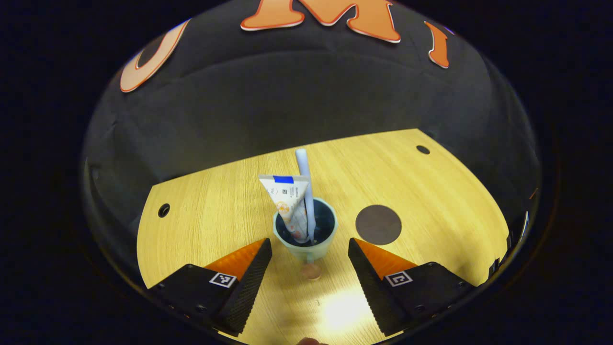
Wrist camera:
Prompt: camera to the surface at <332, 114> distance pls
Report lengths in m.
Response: Roughly 0.402 meters from the viewpoint.

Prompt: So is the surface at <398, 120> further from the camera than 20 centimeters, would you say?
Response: yep

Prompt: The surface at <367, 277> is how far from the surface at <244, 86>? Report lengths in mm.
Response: Close to 407 millimeters.

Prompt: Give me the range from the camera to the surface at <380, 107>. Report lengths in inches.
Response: Depth: 15.9 inches.

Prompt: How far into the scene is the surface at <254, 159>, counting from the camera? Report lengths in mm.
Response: 467 millimeters or so.

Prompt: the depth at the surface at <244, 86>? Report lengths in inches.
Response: Around 10.6 inches.

